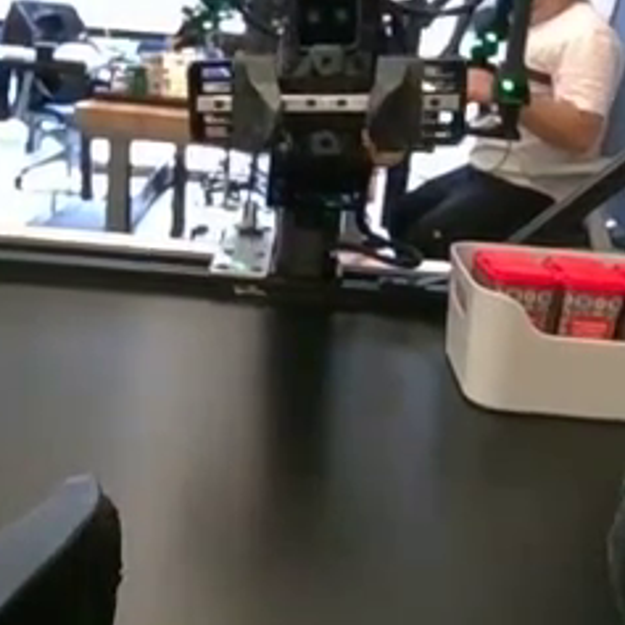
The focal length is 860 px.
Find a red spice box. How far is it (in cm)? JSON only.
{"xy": [515, 272], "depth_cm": 53.3}
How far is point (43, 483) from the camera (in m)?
0.369
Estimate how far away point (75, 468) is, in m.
0.382
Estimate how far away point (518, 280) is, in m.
0.532
